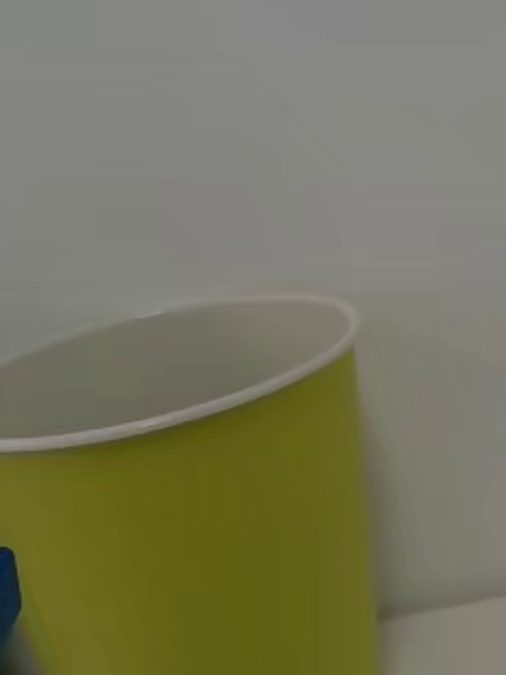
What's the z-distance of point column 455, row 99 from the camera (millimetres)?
457 mm

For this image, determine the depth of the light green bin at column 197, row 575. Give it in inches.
13.5 in

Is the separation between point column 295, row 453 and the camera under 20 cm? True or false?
False

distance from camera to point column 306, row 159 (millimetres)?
468 mm

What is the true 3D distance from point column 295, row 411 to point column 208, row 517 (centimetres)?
5.4 cm

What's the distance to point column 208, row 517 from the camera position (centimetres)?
33.5 cm

